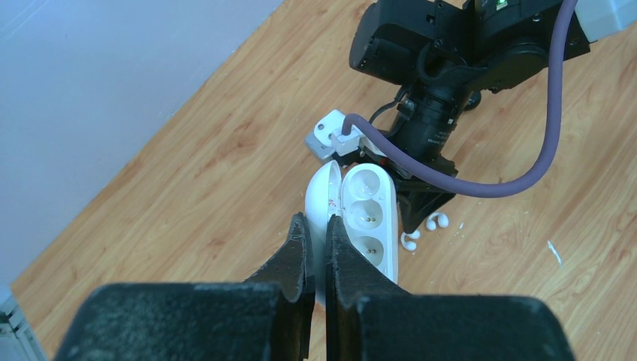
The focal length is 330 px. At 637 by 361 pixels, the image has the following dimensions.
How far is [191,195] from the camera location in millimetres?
516

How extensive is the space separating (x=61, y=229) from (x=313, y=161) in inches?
17.69

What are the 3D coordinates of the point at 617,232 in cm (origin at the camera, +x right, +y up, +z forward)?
(33.9, -5.7, 37.2)

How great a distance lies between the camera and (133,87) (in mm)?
502

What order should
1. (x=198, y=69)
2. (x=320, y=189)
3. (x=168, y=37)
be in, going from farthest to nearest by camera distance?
(x=198, y=69), (x=168, y=37), (x=320, y=189)

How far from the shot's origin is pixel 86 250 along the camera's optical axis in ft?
1.722

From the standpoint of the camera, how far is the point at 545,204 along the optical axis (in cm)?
39.9

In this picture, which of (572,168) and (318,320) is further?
(572,168)

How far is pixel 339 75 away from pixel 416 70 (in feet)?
0.899

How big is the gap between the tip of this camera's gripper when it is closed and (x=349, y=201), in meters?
0.016

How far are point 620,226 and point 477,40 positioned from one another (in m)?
0.306

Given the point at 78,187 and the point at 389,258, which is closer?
the point at 389,258

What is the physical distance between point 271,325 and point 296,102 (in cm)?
52.1

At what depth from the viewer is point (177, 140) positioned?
0.560m

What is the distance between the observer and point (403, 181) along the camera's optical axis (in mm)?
296

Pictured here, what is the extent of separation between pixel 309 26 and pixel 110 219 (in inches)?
18.79

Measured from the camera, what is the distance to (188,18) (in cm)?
50.4

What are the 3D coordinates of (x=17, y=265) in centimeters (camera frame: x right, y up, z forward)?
(-50.2, -13.5, 52.7)

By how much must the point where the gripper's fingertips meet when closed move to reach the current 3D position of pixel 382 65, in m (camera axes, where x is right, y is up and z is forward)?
(0.051, 0.117, 0.126)

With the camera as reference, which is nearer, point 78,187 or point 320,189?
point 320,189

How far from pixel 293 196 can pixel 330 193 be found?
0.340 meters

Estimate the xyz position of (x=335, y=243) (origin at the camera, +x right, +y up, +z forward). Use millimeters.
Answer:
(4, -19, 106)

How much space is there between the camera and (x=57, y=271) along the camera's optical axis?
1.717ft

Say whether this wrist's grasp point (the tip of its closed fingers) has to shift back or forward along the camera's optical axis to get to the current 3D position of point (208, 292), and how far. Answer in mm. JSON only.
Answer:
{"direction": "back", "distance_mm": 116}

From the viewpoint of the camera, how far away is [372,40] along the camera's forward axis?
0.260 metres

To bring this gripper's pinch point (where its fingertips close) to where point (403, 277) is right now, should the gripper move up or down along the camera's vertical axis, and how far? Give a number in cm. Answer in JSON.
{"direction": "down", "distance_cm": 10.1}

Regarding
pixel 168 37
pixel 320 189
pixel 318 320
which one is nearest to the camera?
pixel 318 320
